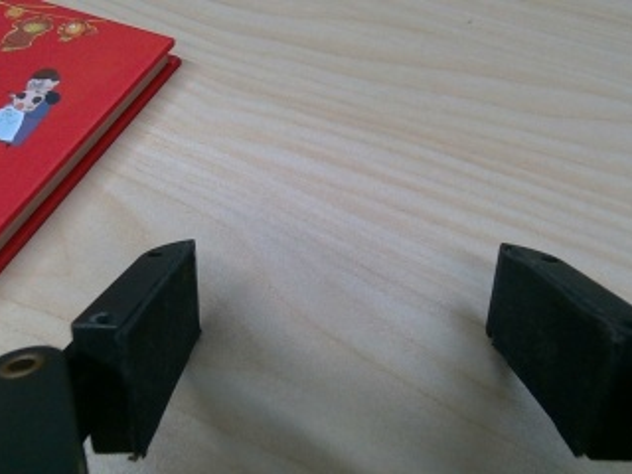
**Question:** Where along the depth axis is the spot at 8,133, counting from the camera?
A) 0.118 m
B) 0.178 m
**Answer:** A

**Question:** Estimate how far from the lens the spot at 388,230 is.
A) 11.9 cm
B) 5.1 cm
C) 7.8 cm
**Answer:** A

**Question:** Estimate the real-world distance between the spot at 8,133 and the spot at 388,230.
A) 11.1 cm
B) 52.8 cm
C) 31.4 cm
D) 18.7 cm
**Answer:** A

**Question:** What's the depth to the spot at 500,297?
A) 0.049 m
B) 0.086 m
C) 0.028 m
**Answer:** B

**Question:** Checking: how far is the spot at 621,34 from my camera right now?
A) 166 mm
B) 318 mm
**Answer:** A

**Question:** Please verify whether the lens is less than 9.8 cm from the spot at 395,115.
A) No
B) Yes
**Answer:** A

